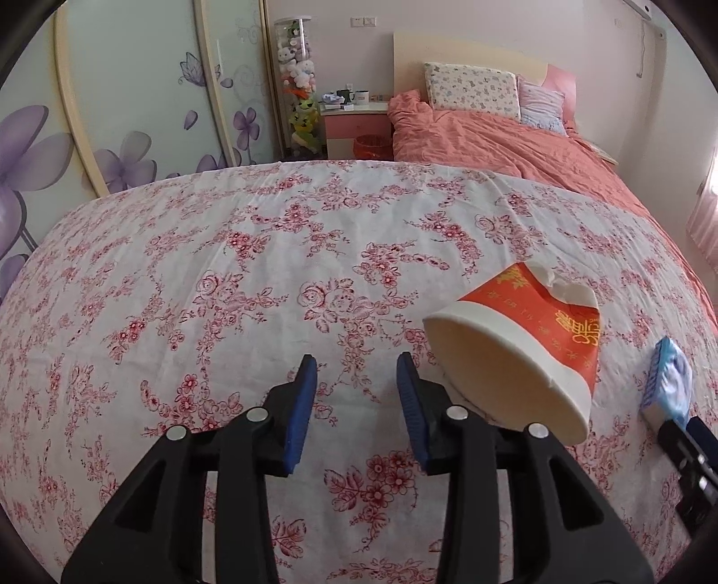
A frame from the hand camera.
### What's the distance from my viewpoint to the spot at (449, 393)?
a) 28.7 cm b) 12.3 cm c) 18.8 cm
b

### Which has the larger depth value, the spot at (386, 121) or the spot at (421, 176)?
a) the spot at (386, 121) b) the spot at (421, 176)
a

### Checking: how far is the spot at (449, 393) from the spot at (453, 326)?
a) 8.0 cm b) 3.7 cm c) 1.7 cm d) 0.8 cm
b

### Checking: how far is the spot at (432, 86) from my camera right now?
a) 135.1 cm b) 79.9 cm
a

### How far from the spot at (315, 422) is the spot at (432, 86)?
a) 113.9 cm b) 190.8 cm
b

